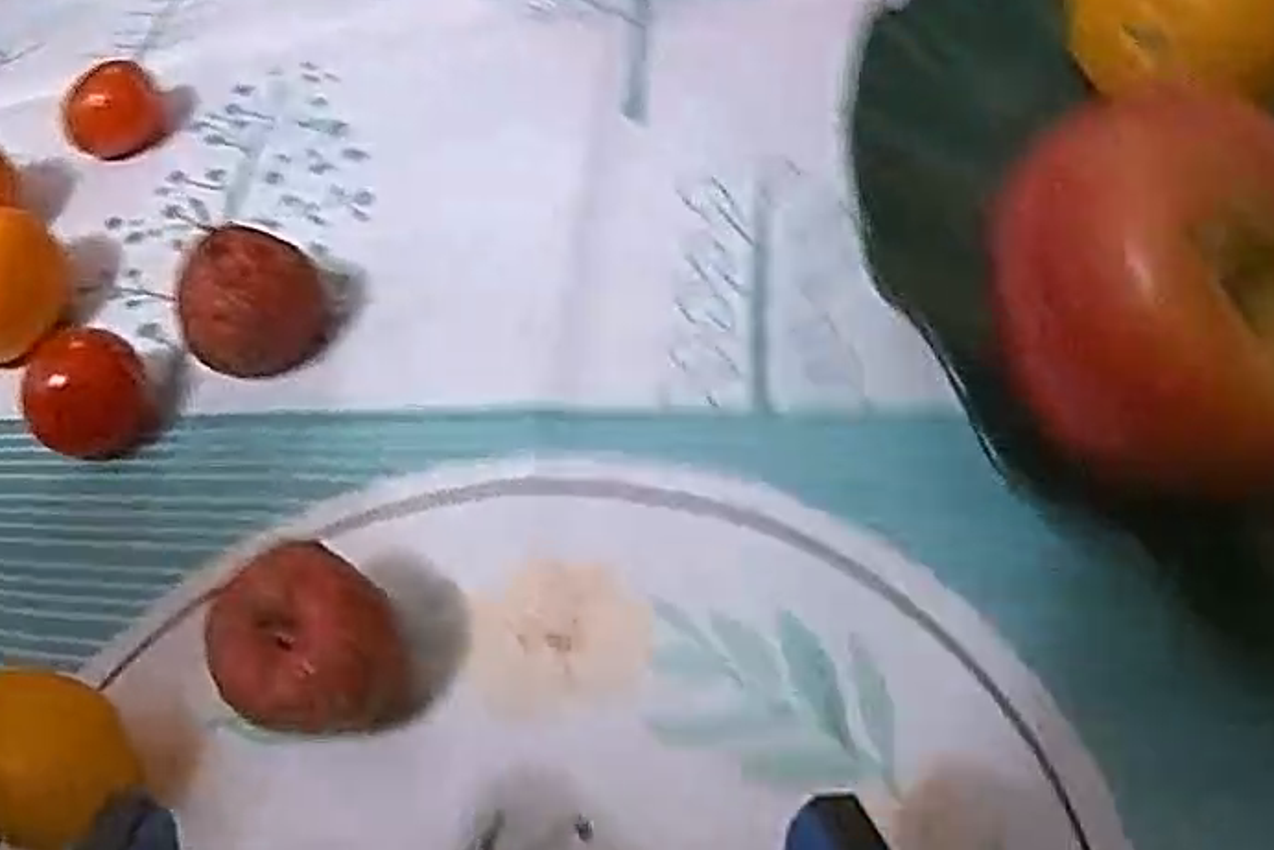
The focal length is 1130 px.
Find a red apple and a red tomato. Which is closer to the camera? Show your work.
Red apple: pixel (1197, 332), depth ≈ 12.6 cm
Red tomato: pixel (82, 382), depth ≈ 22.6 cm
Compare the depths: 12.6 < 22.6
Closer to the camera: red apple
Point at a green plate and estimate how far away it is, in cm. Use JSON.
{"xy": [961, 74], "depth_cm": 21.7}
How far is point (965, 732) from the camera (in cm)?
16.2
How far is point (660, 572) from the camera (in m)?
0.192
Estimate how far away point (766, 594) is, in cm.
18.5
